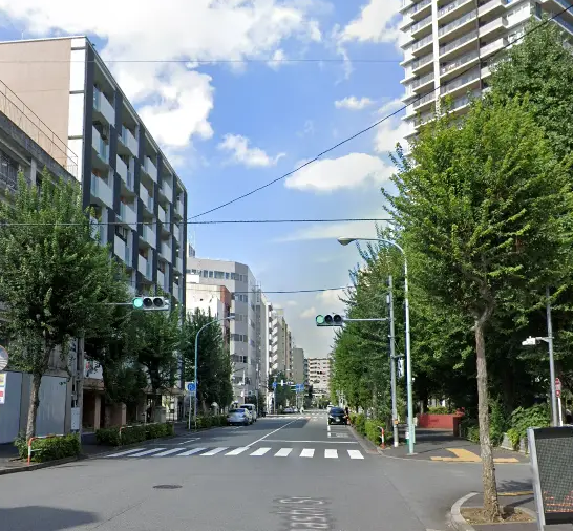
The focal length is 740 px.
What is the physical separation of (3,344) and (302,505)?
21.2 metres

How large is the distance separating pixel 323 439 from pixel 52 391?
14529 millimetres

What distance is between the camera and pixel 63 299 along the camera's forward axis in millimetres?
24180

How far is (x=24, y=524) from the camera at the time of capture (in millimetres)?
10602

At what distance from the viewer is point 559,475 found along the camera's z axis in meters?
7.20

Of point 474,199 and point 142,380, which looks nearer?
point 474,199

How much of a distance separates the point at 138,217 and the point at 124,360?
19.9m

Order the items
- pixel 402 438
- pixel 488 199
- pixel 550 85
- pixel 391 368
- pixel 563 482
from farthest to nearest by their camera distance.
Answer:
pixel 402 438 > pixel 391 368 > pixel 550 85 > pixel 488 199 > pixel 563 482

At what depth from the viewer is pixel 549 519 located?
705 cm

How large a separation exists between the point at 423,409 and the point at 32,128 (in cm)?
4010

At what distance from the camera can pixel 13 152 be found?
34.2m

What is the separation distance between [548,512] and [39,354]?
68.1 ft

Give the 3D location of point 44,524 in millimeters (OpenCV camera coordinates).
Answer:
(-3344, 3579, 10565)

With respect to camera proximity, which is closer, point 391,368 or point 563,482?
point 563,482

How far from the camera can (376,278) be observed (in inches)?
1425

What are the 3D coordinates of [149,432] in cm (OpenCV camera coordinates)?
(-692, 846, 3819)

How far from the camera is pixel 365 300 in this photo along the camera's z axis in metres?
36.4

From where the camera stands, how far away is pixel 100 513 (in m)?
11.6

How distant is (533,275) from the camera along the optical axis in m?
12.6

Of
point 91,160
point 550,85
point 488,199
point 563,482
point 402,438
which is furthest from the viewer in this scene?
point 91,160

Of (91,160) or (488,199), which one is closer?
(488,199)

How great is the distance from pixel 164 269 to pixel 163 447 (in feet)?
109

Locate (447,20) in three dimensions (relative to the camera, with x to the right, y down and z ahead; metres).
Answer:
(17.36, -26.41, 78.05)
